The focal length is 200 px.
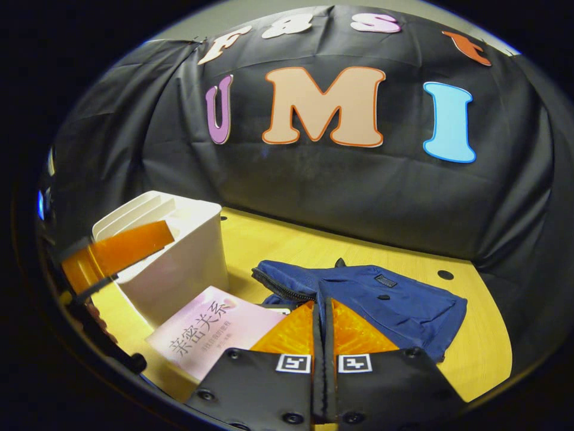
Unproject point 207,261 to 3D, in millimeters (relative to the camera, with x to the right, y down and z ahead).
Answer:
(-152, 93, 324)

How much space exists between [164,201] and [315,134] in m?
0.510

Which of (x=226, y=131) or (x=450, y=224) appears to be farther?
(x=226, y=131)

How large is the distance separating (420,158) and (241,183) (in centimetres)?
70.6

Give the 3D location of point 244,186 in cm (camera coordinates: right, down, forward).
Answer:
(-18.9, -14.4, 81.9)

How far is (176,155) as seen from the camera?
858 mm

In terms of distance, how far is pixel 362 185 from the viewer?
1.906 ft

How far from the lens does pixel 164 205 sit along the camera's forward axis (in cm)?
41.6

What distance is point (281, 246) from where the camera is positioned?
23.85 inches

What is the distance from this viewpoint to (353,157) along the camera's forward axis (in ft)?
1.826

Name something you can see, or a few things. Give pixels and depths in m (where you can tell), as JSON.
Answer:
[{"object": "pink book", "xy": [211, 332]}, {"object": "white box", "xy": [181, 263], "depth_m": 0.264}, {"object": "wooden table", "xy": [480, 341]}, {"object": "dark blue schoolbag", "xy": [384, 300]}]

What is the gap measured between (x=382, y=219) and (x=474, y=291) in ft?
1.401

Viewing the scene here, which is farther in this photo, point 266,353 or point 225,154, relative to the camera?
point 225,154

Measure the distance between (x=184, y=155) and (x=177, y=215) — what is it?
0.716 meters

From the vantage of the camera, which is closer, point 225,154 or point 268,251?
point 268,251

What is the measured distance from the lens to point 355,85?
1.409 feet

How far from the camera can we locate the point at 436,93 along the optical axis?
310 mm

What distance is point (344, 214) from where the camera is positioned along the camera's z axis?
2.148 ft
